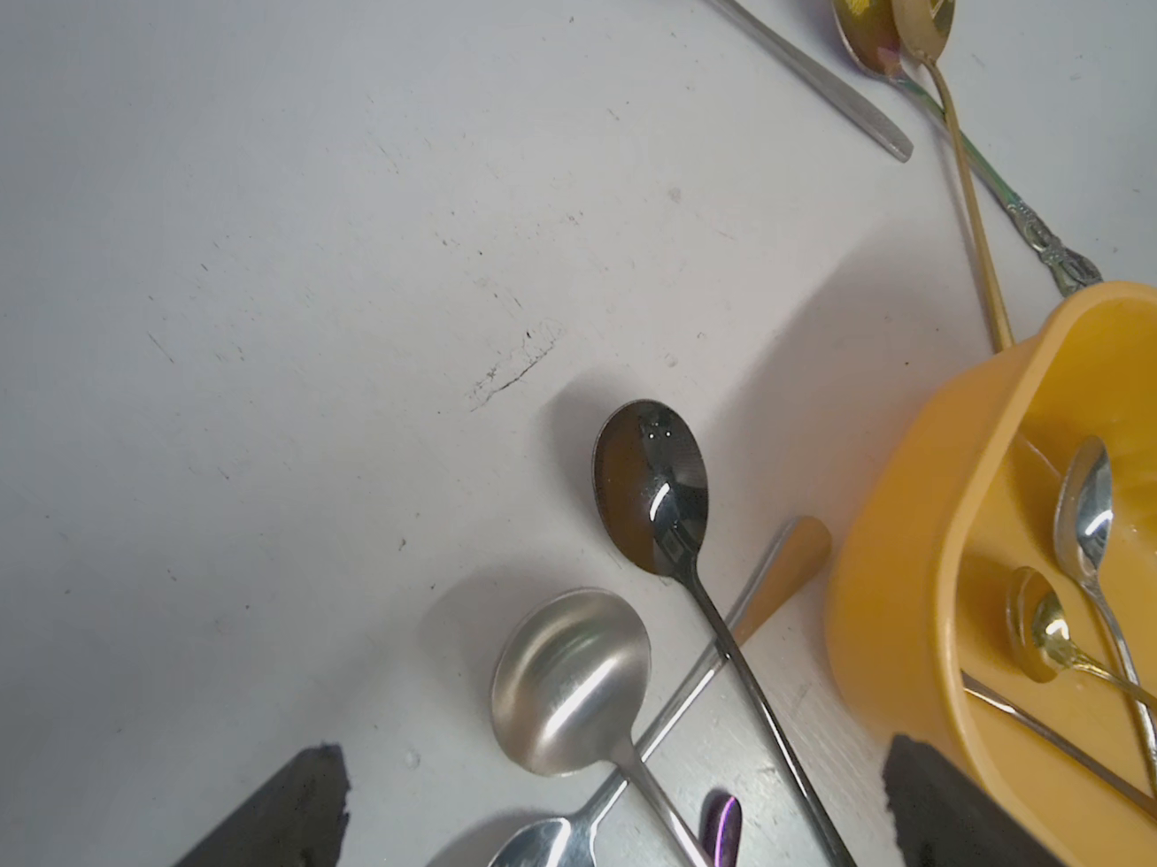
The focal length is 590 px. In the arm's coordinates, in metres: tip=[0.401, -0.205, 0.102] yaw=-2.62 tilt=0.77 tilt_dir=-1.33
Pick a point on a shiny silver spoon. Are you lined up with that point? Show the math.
Shiny silver spoon: pixel (540, 864)
Where the gripper would land if lowered vertically: (521, 694)
Gap right in the image ≈ 0.007 m
Gap up in the image ≈ -0.043 m
Image right, in the arm's axes = (cos(yaw), sin(yaw)) = (cos(-2.62), sin(-2.62)) = (-0.867, -0.498)
Image up, in the arm's axes = (-sin(yaw), cos(yaw)) = (0.498, -0.867)
Move = gap right * image right + gap up * image up = 0.007 * (-0.867, -0.498) + (-0.043) * (0.498, -0.867) = (-0.027, 0.034) m
Goal = tip + move = (0.401, -0.205) + (-0.027, 0.034) = (0.374, -0.171) m
Distance to move = sqrt((-0.027)^2 + 0.034^2) = 0.043 m
Lined up (within 0.02 m)? 0.043 >= 0.02, so no
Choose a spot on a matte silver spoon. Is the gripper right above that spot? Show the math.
Matte silver spoon: pixel (567, 680)
Where the gripper would land if lowered vertically: (521, 694)
Gap right in the image ≈ 0.013 m
Gap up in the image ≈ 0.002 m
Image right, in the arm's axes = (cos(yaw), sin(yaw)) = (cos(-2.62), sin(-2.62)) = (-0.867, -0.498)
Image up, in the arm's axes = (-sin(yaw), cos(yaw)) = (0.498, -0.867)
Move = gap right * image right + gap up * image up = 0.013 * (-0.867, -0.498) + 0.002 * (0.498, -0.867) = (-0.010, -0.008) m
Goal = tip + move = (0.401, -0.205) + (-0.010, -0.008) = (0.391, -0.213) m
Distance to move = sqrt((-0.010)^2 + (-0.008)^2) = 0.013 m
Lined up (within 0.02 m)? 0.013 < 0.02, so yes
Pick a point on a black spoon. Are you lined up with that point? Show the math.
Black spoon: pixel (652, 487)
Where the gripper would land if lowered vertically: (521, 694)
Gap right in the image ≈ 0.038 m
Gap up in the image ≈ 0.053 m
Image right, in the arm's axes = (cos(yaw), sin(yaw)) = (cos(-2.62), sin(-2.62)) = (-0.867, -0.498)
Image up, in the arm's axes = (-sin(yaw), cos(yaw)) = (0.498, -0.867)
Move = gap right * image right + gap up * image up = 0.038 * (-0.867, -0.498) + 0.053 * (0.498, -0.867) = (-0.007, -0.065) m
Goal = tip + move = (0.401, -0.205) + (-0.007, -0.065) = (0.394, -0.270) m
Distance to move = sqrt((-0.007)^2 + (-0.065)^2) = 0.065 m
Lined up (within 0.02 m)? 0.065 >= 0.02, so no
